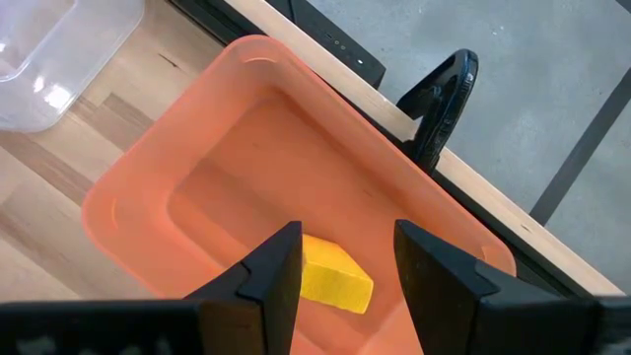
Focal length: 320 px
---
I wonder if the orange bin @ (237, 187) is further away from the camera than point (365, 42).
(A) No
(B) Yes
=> (A)
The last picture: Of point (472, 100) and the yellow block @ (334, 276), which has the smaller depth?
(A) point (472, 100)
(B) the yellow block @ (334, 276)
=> (B)
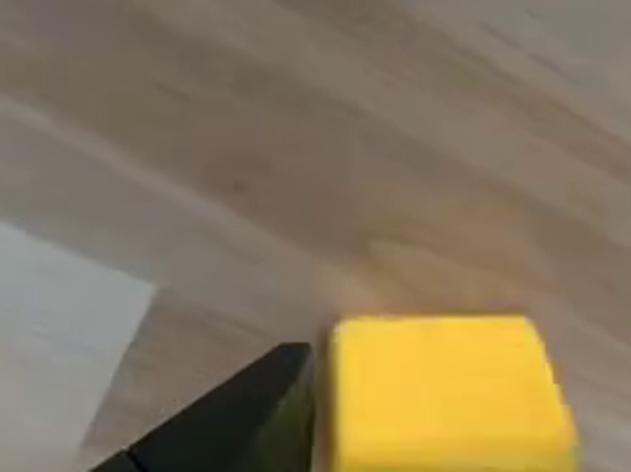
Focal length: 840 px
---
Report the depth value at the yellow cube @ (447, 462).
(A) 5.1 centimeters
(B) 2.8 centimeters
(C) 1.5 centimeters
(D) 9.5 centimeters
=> (D)
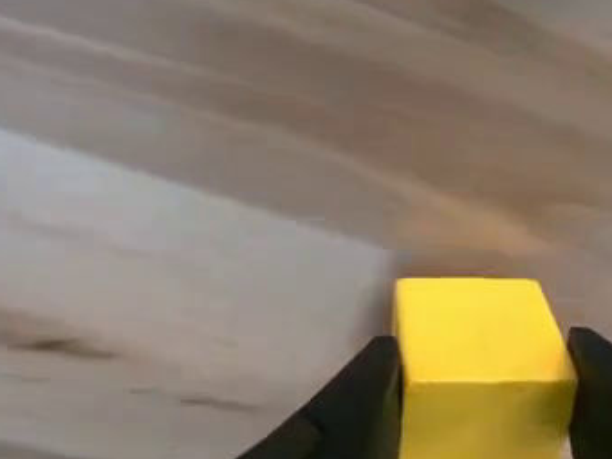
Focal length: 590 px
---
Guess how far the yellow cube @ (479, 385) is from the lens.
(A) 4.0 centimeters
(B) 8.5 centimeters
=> (B)
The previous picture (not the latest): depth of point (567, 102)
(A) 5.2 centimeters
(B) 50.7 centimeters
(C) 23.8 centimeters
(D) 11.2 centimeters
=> (D)
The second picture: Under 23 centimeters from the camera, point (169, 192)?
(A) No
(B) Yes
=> (B)
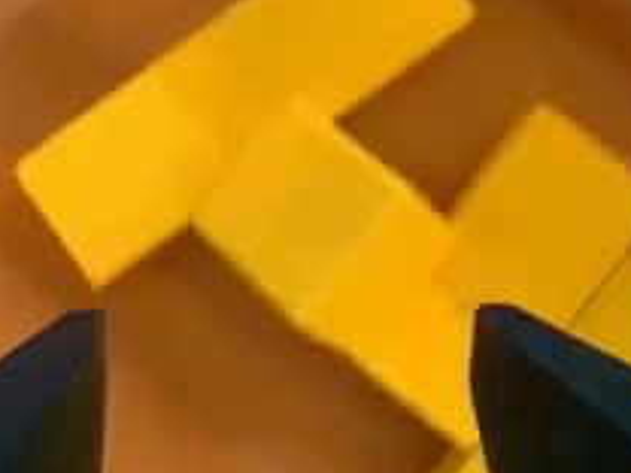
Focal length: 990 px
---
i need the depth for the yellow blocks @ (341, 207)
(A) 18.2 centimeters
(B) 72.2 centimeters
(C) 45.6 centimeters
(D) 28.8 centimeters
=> (A)
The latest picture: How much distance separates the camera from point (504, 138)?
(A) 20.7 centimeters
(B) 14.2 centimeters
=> (A)
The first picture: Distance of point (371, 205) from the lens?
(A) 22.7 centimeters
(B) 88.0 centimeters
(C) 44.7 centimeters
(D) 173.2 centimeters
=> (A)
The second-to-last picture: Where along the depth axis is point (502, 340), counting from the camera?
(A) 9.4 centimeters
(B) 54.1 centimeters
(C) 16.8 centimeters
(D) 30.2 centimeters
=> (A)
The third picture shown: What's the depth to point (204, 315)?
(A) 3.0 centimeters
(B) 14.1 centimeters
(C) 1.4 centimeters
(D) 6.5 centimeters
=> (B)
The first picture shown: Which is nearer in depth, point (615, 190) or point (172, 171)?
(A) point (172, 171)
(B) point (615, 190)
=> (A)
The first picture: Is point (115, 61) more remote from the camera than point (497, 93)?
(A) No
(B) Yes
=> (A)
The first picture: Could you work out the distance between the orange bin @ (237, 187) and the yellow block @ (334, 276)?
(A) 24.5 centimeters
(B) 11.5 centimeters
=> (B)
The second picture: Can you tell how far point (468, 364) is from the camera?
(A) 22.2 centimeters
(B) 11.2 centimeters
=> (B)
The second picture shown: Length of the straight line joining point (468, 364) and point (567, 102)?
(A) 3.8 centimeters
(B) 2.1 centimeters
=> (A)
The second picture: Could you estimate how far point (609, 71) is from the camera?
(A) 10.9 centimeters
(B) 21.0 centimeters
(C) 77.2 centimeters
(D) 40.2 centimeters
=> (A)
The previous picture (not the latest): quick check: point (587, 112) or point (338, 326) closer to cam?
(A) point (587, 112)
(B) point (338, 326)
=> (A)
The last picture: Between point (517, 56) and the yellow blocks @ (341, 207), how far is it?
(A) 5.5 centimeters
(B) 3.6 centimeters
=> (A)
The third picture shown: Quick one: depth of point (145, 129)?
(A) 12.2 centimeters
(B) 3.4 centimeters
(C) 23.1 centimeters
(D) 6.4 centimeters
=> (A)
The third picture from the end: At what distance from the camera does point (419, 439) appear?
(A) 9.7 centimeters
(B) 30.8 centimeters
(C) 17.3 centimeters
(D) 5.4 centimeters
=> (A)
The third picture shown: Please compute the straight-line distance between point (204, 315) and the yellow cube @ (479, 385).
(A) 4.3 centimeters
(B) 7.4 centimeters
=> (B)
